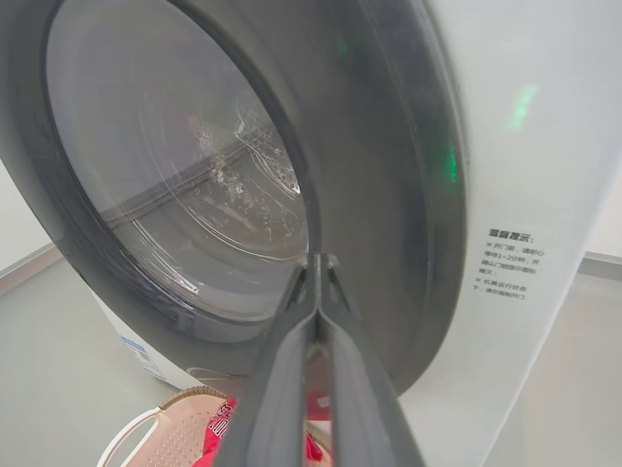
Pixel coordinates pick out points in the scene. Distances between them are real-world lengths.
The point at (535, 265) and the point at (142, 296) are 0.320 metres apart.
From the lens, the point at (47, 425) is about 0.502 metres away.
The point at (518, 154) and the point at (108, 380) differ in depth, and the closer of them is the point at (518, 154).
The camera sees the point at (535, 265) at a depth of 0.163 metres.
